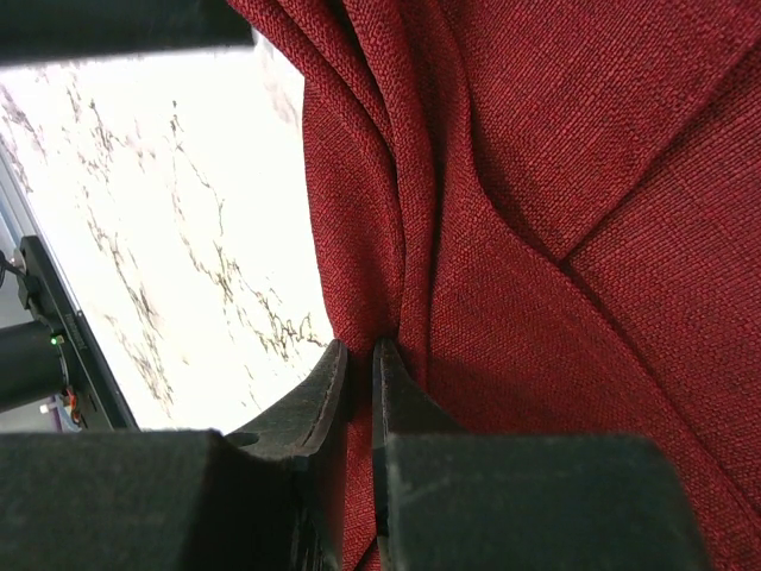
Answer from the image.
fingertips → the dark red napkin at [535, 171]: 8cm
